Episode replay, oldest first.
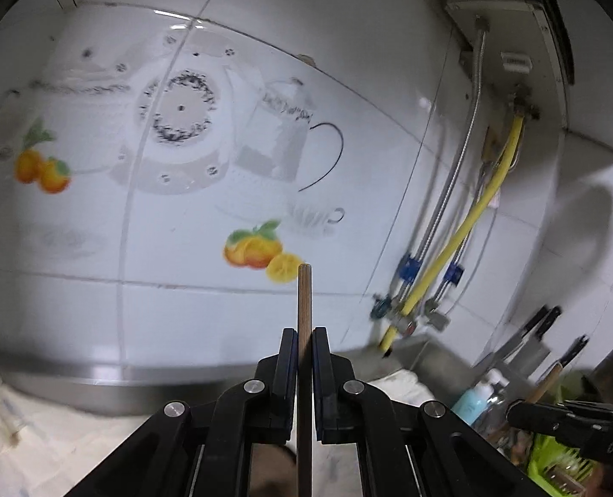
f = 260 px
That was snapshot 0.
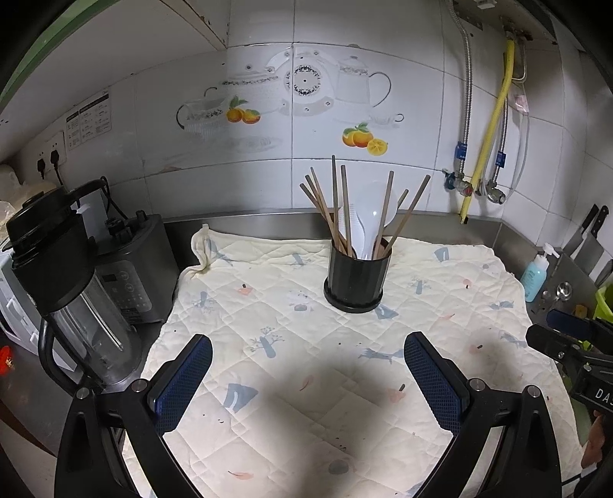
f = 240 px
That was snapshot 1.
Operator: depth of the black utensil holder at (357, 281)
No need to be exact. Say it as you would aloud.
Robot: fifteen inches
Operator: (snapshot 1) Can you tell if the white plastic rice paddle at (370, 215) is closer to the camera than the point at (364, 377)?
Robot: no
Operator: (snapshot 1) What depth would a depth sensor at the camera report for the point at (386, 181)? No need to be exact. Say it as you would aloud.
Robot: nineteen inches
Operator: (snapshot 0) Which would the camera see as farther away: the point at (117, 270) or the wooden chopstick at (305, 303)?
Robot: the point at (117, 270)
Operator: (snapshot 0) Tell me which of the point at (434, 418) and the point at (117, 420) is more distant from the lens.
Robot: the point at (117, 420)
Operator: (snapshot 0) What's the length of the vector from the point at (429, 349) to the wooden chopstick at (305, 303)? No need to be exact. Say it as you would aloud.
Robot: twenty-three inches
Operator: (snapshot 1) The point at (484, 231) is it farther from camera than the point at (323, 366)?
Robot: yes
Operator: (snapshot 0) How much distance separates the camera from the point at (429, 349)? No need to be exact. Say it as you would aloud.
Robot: twenty-two inches
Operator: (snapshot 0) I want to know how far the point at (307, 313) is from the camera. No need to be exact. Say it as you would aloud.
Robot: five inches
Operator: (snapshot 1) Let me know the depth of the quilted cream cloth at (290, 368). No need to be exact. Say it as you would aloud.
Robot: twelve inches
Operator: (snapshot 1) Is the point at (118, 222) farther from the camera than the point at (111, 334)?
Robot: yes
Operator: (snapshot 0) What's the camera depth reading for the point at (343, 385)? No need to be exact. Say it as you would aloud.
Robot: three inches
